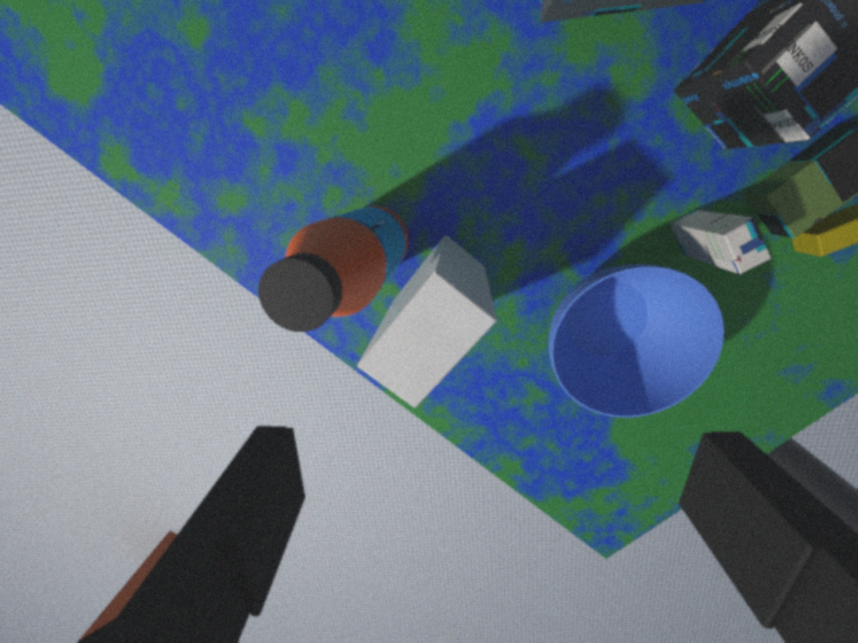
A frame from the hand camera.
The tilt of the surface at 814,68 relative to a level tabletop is 0°.
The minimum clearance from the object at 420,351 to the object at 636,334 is 5.1 cm.
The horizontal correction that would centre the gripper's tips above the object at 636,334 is 10.9 cm.
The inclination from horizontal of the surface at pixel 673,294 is 64°.
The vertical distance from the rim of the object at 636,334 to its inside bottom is 5.3 cm.
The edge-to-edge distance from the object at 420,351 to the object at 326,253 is 1.4 cm.
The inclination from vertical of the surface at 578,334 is 89°.
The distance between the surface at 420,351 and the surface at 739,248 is 18.9 cm.
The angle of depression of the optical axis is 69°.
